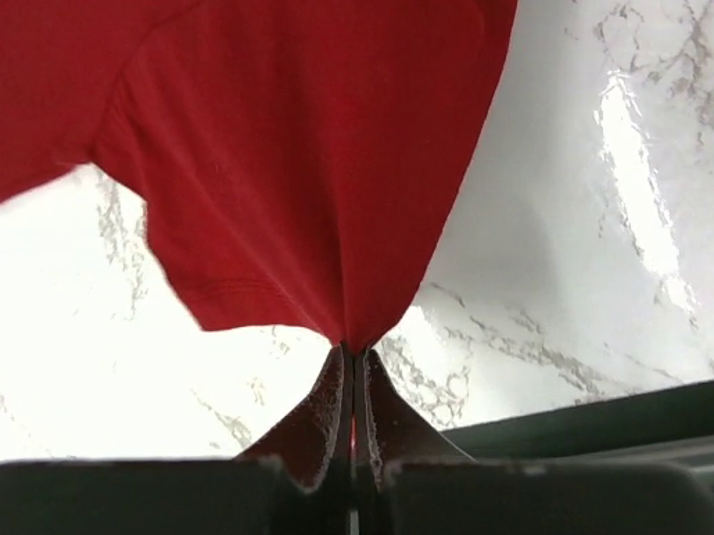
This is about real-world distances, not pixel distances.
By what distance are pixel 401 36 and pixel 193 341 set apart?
0.593 feet

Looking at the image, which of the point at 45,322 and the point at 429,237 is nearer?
the point at 429,237

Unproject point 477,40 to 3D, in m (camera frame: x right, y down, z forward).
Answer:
(0.040, -0.076, 0.183)

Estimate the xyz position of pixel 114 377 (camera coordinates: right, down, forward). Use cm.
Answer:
(-13.9, 6.3, 30.9)

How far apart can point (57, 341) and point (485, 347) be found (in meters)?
0.245

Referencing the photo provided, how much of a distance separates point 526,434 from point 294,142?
159 millimetres

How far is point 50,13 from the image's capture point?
0.234m

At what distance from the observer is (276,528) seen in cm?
3.7

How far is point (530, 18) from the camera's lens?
18.4 centimetres

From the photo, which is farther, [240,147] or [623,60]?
[240,147]

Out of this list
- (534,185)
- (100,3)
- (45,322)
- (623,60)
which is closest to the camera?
(623,60)

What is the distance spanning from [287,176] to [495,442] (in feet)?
0.489

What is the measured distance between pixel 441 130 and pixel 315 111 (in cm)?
4.8

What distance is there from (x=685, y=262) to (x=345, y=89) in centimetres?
13.7

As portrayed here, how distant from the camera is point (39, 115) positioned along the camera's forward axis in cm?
25.5

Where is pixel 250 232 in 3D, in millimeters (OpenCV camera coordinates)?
(-43, -14, 222)

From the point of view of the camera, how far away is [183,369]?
0.289 meters

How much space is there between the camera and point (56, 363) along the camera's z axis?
1.055 ft

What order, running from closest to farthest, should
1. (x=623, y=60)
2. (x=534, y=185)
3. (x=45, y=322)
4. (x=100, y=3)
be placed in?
(x=623, y=60) → (x=534, y=185) → (x=100, y=3) → (x=45, y=322)

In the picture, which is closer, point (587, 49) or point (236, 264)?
point (587, 49)

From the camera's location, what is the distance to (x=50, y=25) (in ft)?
0.775

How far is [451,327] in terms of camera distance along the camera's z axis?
0.760 feet

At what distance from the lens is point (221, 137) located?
21.7cm
